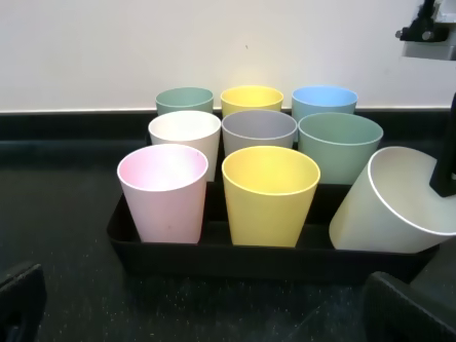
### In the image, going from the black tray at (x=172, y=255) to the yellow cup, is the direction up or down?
up

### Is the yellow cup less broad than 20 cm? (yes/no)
yes

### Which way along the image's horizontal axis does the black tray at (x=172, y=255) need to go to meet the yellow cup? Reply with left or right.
right

